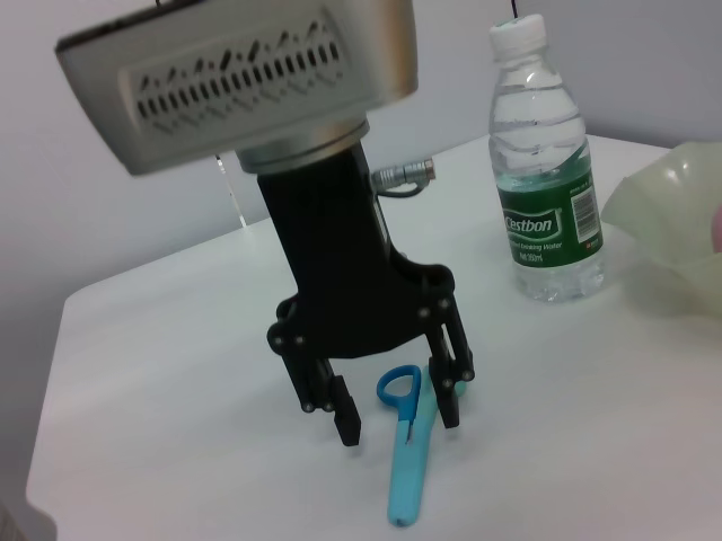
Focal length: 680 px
From the viewpoint of this photo, the point at (281, 389) is forty-five centimetres away.
Between the point at (639, 425) and the point at (653, 302), the one closer to the camera is the point at (639, 425).
The point at (243, 375) is farther from the camera than the point at (329, 436) by nine centimetres.
The estimated depth of the point at (387, 407) from the camera is forty centimetres.
As the crow flies, the point at (243, 375) to the point at (329, 436) is twelve centimetres.
From the point at (387, 407) to the point at (281, 389) it is nine centimetres.
The point at (589, 372) sits thirty-eight centimetres from the camera.
